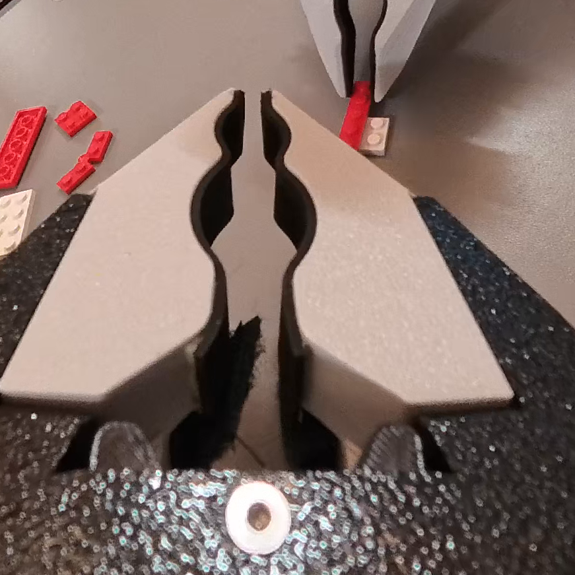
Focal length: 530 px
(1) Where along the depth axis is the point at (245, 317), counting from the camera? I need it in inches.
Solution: Close to 7.1 inches.
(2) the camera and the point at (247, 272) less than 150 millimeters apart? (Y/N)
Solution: N
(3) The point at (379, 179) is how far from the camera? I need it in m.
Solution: 0.100 meters from the camera.
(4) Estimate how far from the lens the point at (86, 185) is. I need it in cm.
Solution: The camera is 22.4 centimeters from the point at (86, 185).
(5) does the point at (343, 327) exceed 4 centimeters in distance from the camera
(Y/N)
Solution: Y
